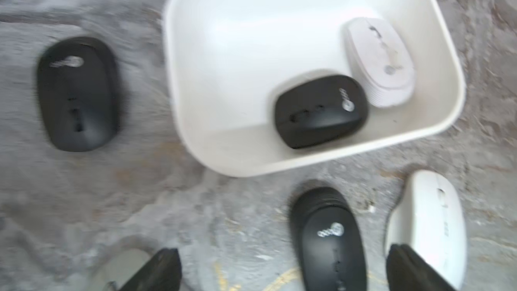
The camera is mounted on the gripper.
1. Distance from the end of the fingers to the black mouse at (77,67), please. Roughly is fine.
22 cm
